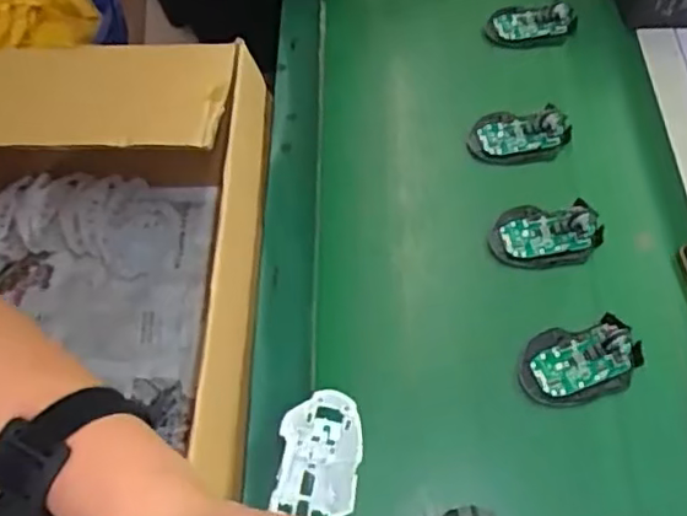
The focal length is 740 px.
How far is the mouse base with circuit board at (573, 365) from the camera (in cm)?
68.3
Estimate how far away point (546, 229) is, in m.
0.75
